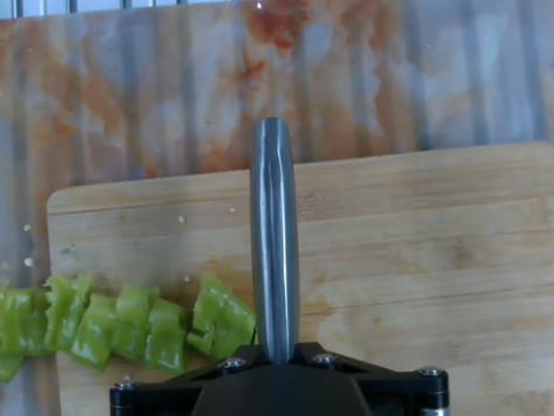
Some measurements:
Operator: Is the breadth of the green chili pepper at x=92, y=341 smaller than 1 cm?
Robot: no
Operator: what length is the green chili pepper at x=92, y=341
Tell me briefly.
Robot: I'd put the green chili pepper at x=92, y=341 at 4.3 cm.
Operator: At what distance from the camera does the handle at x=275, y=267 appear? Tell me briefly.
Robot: 14.9 cm from the camera.
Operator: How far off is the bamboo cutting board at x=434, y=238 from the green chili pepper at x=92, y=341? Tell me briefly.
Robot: Straight line: 22.6 cm.
